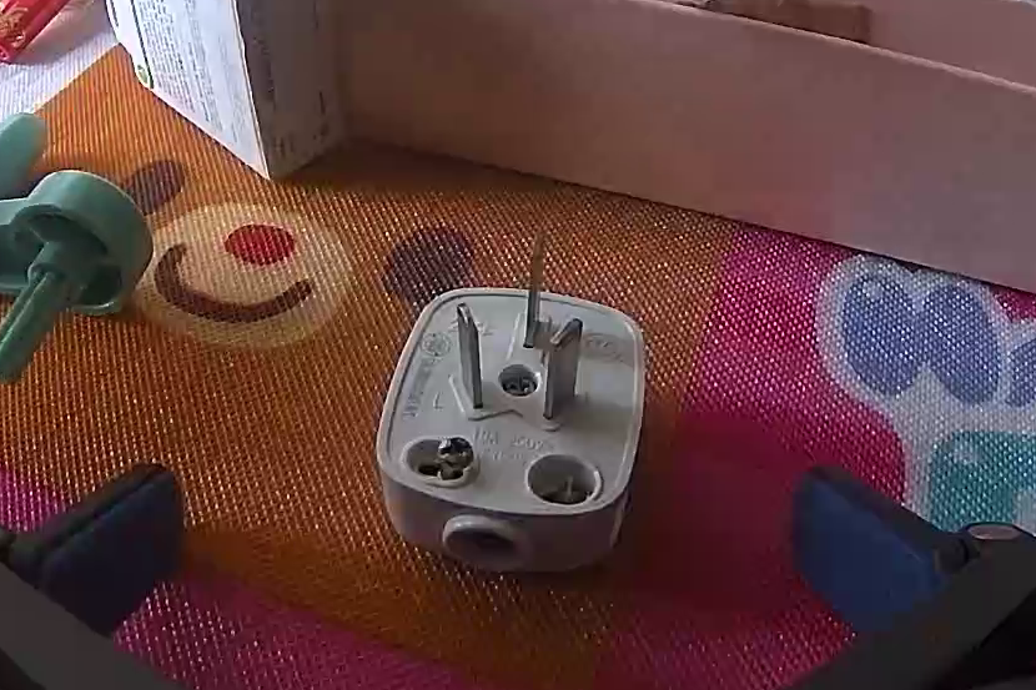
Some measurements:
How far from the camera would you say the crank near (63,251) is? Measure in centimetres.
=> around 16.6 cm
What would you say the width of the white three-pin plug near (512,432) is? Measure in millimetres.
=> around 41 mm
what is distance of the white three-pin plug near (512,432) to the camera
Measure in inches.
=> around 5.6 in
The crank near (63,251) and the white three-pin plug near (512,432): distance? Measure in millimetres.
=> around 93 mm
